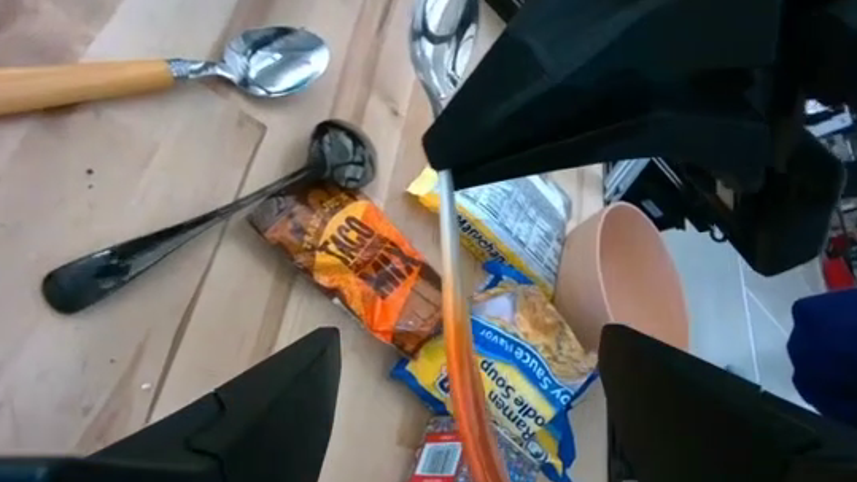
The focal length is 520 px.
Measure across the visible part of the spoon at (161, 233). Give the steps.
Real size: about 19.3 cm
Edge pixels: (41, 286), (369, 143)
Size in pixels = sqrt((369 - 41)^2 + (286 - 143)^2) = 358 px
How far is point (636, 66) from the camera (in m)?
0.110
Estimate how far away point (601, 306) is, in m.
0.354
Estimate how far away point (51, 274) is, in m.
0.199
